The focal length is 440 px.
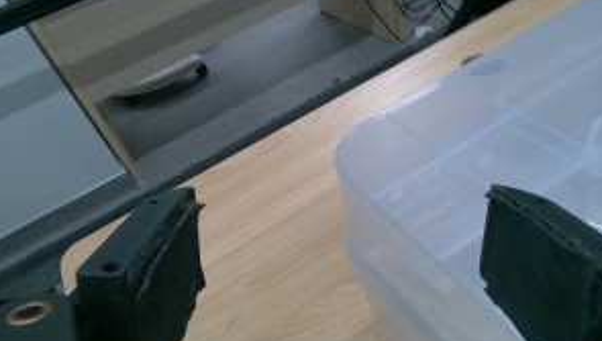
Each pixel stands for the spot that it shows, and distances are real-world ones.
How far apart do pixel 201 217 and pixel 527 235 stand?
16.62 inches

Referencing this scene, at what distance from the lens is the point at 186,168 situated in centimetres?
154.9

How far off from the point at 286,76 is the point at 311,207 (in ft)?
4.763

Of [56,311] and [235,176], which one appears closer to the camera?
[56,311]

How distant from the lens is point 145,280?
0.071 metres

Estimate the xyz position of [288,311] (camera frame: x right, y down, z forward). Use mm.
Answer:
(-11, 120, 371)

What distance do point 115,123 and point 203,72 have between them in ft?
1.453

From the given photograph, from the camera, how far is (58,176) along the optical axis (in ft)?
4.543

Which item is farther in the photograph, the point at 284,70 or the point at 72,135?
the point at 284,70

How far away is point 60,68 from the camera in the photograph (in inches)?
49.59

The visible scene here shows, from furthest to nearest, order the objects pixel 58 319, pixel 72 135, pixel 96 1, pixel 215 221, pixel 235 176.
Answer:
pixel 72 135, pixel 96 1, pixel 235 176, pixel 215 221, pixel 58 319

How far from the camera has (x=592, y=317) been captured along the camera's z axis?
0.229 feet

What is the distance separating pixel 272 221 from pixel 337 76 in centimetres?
137.5

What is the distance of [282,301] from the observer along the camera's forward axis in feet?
1.243

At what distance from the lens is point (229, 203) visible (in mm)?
486

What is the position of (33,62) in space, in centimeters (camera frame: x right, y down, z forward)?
(-72.7, -29.3, 120.2)

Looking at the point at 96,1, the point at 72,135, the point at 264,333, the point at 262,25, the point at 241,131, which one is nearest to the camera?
the point at 264,333

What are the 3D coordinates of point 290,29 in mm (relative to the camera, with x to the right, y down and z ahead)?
(-50, -668, 2136)

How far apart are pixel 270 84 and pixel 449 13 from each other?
0.811 metres

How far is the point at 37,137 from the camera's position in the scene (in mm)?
1298

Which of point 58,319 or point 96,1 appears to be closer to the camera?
point 58,319

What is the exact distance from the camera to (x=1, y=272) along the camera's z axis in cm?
137.5

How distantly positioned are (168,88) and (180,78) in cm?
7.8
